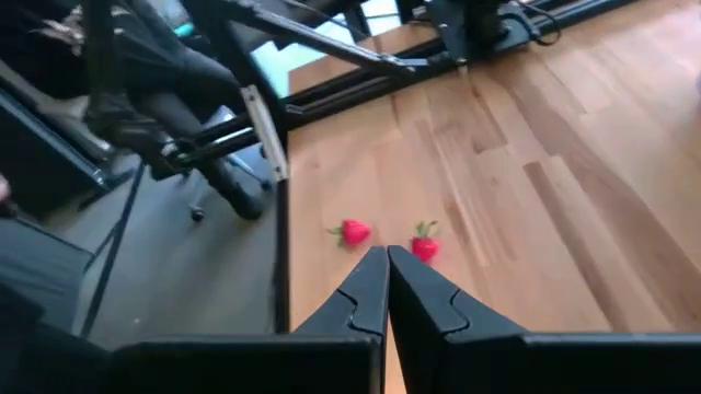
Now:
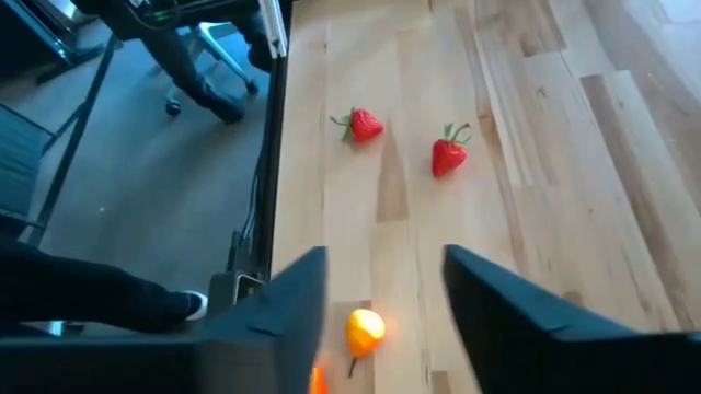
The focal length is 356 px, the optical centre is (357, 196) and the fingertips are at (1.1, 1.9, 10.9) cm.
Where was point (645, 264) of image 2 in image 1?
[601, 323]
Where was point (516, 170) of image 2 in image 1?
[482, 252]
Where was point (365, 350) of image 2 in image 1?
out of view
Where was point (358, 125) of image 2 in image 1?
[348, 234]
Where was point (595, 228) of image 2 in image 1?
[553, 294]
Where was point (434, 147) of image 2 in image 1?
[411, 243]
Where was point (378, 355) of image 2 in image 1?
out of view
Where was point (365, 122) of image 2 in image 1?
[353, 230]
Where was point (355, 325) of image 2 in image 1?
out of view
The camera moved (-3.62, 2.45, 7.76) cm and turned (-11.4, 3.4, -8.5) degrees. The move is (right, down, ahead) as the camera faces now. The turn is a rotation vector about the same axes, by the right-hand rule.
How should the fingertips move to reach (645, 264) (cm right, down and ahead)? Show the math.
In image 1: (601, 323)
Lens distortion: small
Corrected for the turn = (601, 323) rotated by (11.4, -3.4, 8.5) degrees = (545, 274)
Parallax in x = 545 - 645 = -100 px
Pixels from centre = 545 - 357 = 188 px
Depth = (focal length · move right - pixels from centre · move ahead) / parallax = (356 · (-3.62) - 188 · 7.76) / (-100) = (-1288.72 - 1458.88) / (-100) = -2747.6 / (-100) = 27.5 cm
Right of the camera ≈ 22.6 cm
Down from the camera ≈ 5.3 cm
From the fingertips = (right, down, depth) - fingertips = (22.6, 5.3, 27.5) - (1.1, 1.9, 10.9) = (21.5, 3.4, 16.6) cm
Between the fingers? no
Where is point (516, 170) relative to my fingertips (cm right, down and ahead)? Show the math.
In image 1: (482, 252)
Lens distortion: small
Corrected for the turn = (482, 252) rotated by (11.4, -3.4, 8.5) degrees = (453, 196)
Parallax in x = 453 - 516 = -63 px
Pixels from centre = 453 - 357 = 96 px
Depth = (focal length · move right - pixels from centre · move ahead) / parallax = (356 · (-3.62) - 96 · 7.76) / (-63) = (-1288.72 - 744.96) / (-63) = -2033.68 / (-63) = 32.3 cm
Right of the camera = (x - centre x) · depth / focal length = (516 - 357) · 32.3 / 356 = 14.4 cm
Down from the camera = (y - centre y) · depth / focal length = (170 - 196) · 32.3 / 356 = -2.4 cm
From the fingertips = (right, down, depth) - fingertips = (14.4, -2.4, 32.3) - (1.1, 1.9, 10.9) = (13.3, -4.3, 21.4) cm
Between the fingers? no
